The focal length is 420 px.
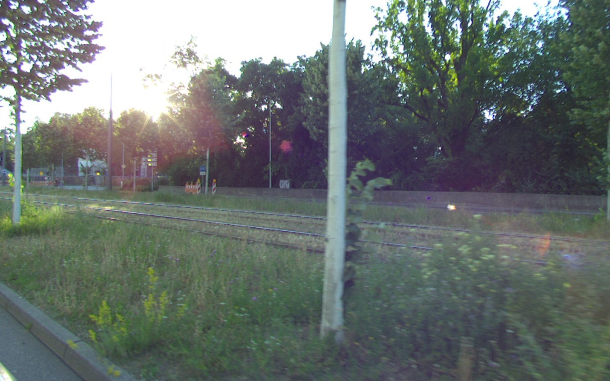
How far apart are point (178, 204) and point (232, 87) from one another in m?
25.7

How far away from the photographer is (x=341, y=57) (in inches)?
121

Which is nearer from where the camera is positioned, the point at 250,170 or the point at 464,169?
the point at 464,169

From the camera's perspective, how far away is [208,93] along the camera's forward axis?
2504 centimetres

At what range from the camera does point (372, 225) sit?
39.1ft

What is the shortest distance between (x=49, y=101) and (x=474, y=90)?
71.9 feet

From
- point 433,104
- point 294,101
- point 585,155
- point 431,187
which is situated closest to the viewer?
point 585,155

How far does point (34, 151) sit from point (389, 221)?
53.9 m

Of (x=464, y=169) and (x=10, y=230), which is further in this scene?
(x=464, y=169)

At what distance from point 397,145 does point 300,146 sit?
950 centimetres

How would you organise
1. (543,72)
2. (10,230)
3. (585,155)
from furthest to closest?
(585,155)
(543,72)
(10,230)

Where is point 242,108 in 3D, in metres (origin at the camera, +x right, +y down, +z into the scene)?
(-6.01, -7.74, 41.38)

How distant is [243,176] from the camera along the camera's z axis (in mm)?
44034

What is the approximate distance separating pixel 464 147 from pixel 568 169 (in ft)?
25.0

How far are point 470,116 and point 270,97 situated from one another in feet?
63.2

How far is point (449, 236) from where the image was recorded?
30.0 feet

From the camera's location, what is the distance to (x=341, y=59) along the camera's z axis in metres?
3.13

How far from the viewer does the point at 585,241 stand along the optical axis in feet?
27.0

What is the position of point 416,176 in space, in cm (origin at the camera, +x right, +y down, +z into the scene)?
(756, -94, 2836)

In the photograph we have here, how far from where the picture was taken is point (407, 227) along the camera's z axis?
11.1 metres

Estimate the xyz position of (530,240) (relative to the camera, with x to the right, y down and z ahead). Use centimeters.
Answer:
(473, 103, 868)

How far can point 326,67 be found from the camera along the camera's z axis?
3.18 m

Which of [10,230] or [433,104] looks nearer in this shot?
[10,230]
